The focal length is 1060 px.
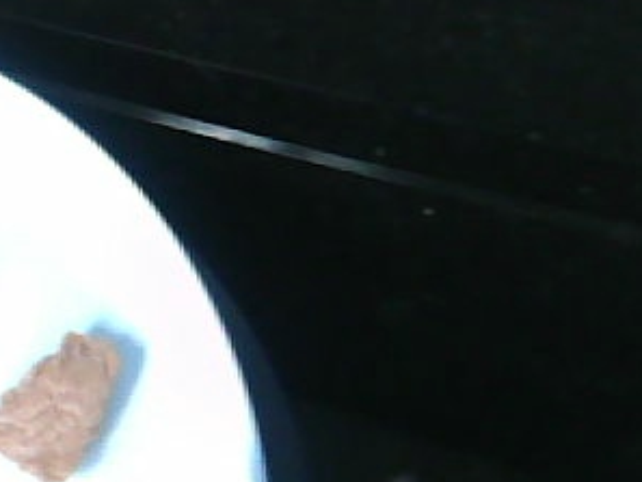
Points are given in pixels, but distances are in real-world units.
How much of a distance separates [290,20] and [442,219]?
1.80 inches

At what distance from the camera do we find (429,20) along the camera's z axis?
0.614 feet

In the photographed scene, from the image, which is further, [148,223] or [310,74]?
[310,74]

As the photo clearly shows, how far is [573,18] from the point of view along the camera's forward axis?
18.3cm

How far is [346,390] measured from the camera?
0.169 m

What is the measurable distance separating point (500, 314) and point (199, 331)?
4.9cm

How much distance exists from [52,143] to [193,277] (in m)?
0.034

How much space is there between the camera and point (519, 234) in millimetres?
173

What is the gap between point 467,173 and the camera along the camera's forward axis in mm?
178

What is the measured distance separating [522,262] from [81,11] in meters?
0.092

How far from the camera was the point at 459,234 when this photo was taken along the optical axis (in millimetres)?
175

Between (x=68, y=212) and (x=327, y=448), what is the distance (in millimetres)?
56

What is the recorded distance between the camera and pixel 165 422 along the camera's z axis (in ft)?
0.521

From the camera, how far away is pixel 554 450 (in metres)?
0.162

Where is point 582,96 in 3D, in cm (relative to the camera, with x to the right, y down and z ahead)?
(4.2, -2.3, 17.9)

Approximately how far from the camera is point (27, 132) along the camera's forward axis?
0.167 m

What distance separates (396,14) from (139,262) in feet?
0.212

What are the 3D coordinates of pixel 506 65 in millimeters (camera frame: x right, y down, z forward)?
(31, -29, 182)

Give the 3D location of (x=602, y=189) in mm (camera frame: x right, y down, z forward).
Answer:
(44, -8, 174)

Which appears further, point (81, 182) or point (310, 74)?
point (310, 74)
